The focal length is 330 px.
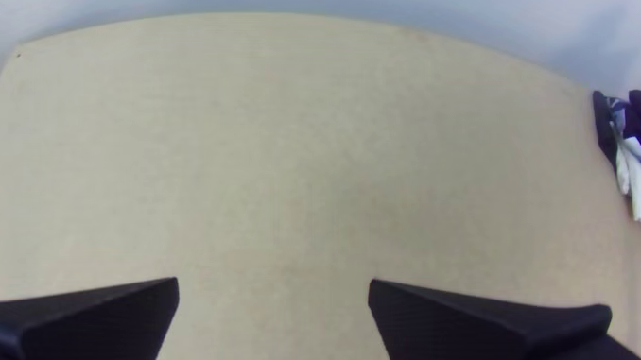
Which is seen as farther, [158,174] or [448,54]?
[448,54]

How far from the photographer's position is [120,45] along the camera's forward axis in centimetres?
32.3

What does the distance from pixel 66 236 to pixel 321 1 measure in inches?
16.26

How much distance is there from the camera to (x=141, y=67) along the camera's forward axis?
313 millimetres

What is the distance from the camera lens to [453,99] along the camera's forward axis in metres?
0.362

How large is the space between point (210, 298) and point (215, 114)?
0.172 metres

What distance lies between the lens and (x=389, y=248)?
0.907ft

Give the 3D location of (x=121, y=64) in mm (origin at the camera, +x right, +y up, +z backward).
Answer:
(-225, 141, -312)

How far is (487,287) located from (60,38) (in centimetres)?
61.0

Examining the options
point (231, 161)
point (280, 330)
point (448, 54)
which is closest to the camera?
point (280, 330)

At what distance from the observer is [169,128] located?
0.943ft

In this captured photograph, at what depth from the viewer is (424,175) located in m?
0.312

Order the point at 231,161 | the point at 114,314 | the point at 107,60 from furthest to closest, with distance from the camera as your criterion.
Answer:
1. the point at 107,60
2. the point at 231,161
3. the point at 114,314

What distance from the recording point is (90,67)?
0.305 m

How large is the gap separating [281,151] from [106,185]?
6.62 inches

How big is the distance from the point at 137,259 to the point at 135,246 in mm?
12

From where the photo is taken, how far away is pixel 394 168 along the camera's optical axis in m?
0.309

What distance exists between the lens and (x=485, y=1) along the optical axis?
1.296 ft

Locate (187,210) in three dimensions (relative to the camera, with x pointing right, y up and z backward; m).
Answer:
(-0.112, -0.025, -0.259)

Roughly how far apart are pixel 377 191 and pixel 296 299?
0.120m

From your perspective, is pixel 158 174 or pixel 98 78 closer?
pixel 158 174

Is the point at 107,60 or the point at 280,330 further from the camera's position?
the point at 107,60

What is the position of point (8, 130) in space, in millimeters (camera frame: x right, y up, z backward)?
(-370, 71, -256)
